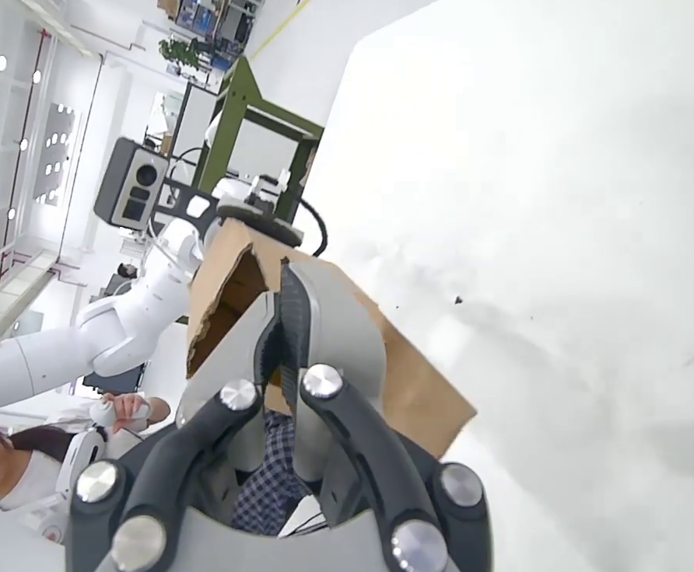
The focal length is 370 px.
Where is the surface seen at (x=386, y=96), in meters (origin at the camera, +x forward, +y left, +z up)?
(0.534, -0.056, 0.272)

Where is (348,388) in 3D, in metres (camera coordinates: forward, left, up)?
(0.084, 0.000, -0.023)

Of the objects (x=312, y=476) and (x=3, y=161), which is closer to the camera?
(x=312, y=476)

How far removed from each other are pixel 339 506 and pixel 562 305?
251mm

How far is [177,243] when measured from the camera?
417 millimetres

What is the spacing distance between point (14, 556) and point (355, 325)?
1.383 feet

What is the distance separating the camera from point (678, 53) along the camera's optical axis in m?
0.24

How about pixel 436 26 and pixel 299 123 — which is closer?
pixel 436 26

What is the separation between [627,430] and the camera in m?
0.23

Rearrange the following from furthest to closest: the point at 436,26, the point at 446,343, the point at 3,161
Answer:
the point at 3,161 → the point at 436,26 → the point at 446,343

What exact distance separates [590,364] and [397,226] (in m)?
0.26

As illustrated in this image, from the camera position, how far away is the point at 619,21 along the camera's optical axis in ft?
0.90

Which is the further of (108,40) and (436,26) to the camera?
(108,40)

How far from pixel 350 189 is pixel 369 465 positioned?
530 millimetres

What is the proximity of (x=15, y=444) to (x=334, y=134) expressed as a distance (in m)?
0.88

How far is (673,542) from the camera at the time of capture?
19.2cm

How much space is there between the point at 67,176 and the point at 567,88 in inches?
253.07

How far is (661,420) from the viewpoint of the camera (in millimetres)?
212

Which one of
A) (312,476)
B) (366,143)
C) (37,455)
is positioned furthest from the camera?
(37,455)

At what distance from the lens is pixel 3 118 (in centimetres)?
421.1

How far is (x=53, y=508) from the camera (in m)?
0.62

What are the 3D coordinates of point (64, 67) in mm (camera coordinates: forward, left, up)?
(4577, 3928, 3098)

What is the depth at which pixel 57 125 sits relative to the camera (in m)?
4.71
